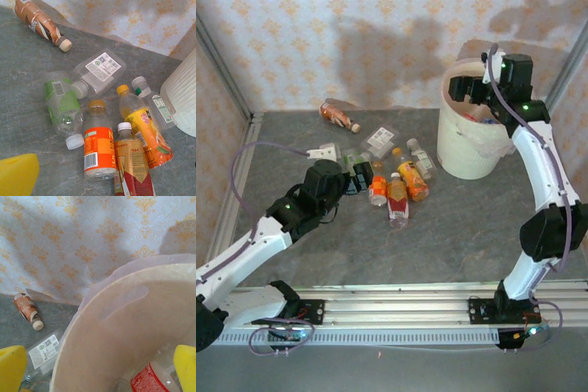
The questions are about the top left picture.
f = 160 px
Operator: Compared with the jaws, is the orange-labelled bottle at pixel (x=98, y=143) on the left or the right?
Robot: left
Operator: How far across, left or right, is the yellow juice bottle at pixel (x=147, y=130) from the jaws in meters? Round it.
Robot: 0.07 metres right
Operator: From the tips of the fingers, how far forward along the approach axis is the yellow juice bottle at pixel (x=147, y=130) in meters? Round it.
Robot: roughly 0.22 metres
